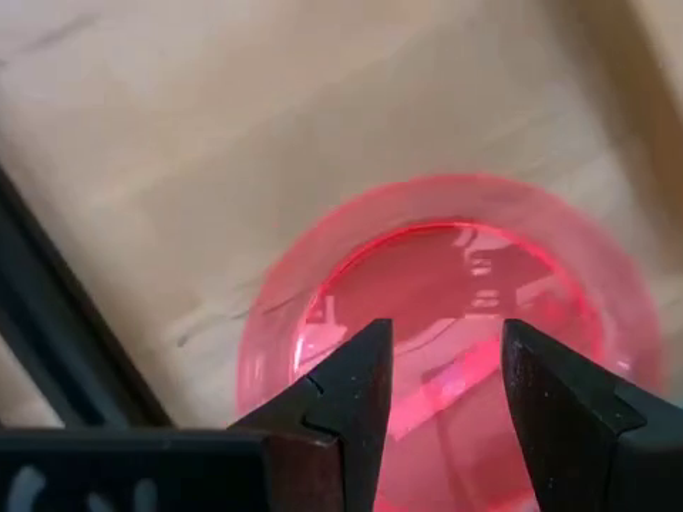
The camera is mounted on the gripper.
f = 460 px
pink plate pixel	(x=443, y=278)
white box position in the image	not visible
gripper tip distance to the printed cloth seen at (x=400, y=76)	not visible
